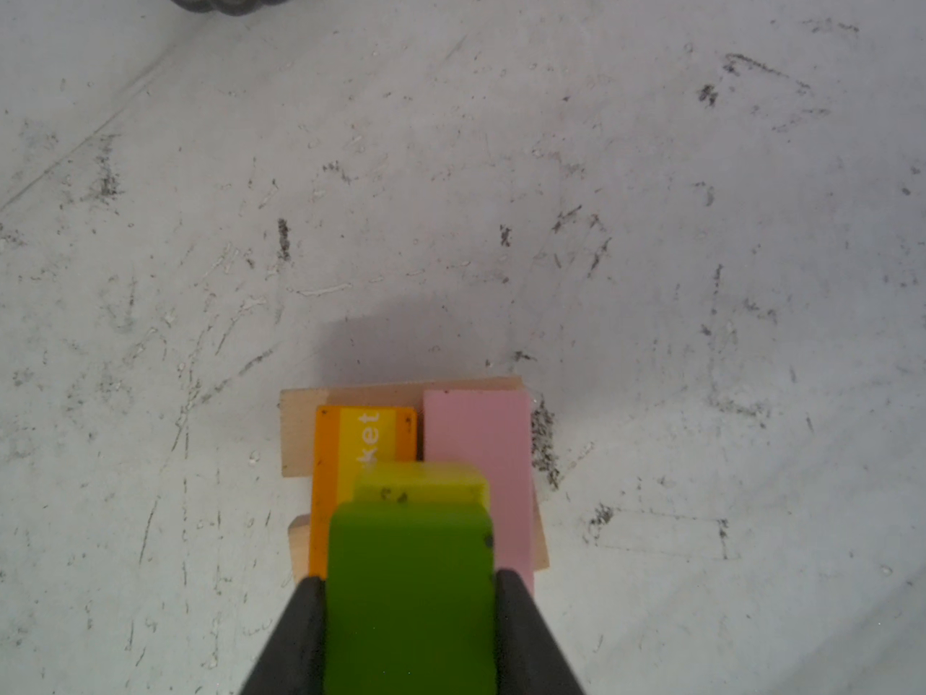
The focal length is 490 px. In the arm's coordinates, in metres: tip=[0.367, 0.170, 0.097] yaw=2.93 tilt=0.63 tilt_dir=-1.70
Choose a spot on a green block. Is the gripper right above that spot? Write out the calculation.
Green block: pixel (410, 639)
Spot straight below the gripper: (399, 598)
Gap right in the image ≈ 0.003 m
Gap up in the image ≈ -0.003 m
Image right, in the arm's axes = (cos(yaw), sin(yaw)) = (cos(2.93), sin(2.93)) = (-0.978, 0.210)
Image up, in the arm's axes = (-sin(yaw), cos(yaw)) = (-0.210, -0.978)
Move = gap right * image right + gap up * image up = 0.003 * (-0.978, 0.210) + (-0.003) * (-0.210, -0.978) = (-0.002, 0.004) m
Goal = tip + move = (0.367, 0.170) + (-0.002, 0.004) = (0.365, 0.174) m
Length of the move = sqrt((-0.002)^2 + 0.004^2) = 0.004 m
Lined up (within 0.02 m)? 0.004 < 0.02, so yes
